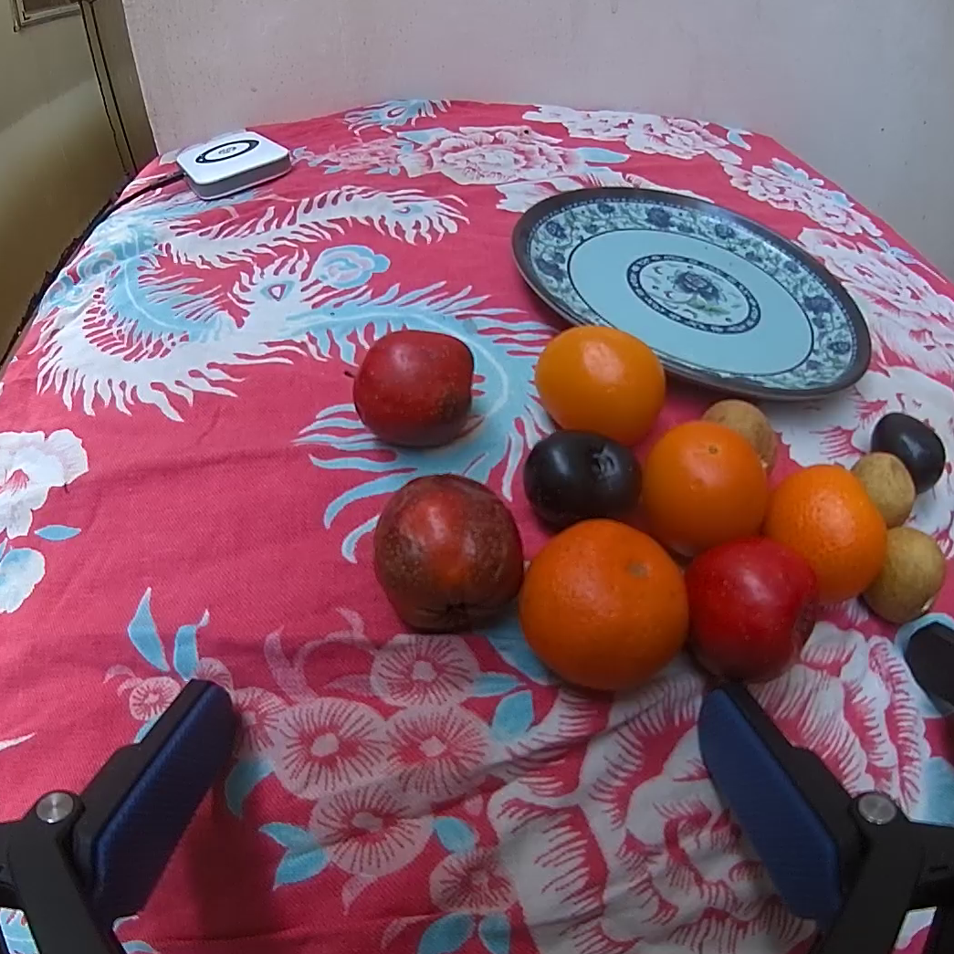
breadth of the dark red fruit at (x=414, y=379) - 29 millimetres.
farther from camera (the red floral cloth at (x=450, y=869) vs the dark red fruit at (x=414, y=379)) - The dark red fruit.
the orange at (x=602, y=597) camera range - 96 millimetres.
